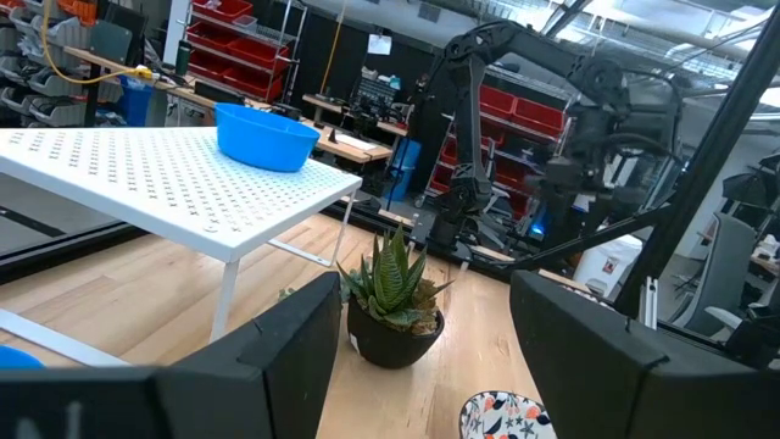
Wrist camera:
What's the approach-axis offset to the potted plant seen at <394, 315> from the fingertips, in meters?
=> Around 0.213 meters forward.
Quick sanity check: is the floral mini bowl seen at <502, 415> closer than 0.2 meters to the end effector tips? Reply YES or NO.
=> NO
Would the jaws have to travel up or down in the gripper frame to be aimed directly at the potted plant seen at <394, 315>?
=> It's down in the gripper's frame.
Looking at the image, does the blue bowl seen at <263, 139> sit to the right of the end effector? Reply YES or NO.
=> NO
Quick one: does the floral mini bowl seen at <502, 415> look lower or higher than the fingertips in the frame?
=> The floral mini bowl seen at <502, 415> is lower in the frame.
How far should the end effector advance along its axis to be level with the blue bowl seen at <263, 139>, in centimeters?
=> 32.1 centimeters forward.
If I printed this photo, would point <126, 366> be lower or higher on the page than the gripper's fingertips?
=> Point <126, 366> is lower in the photo.
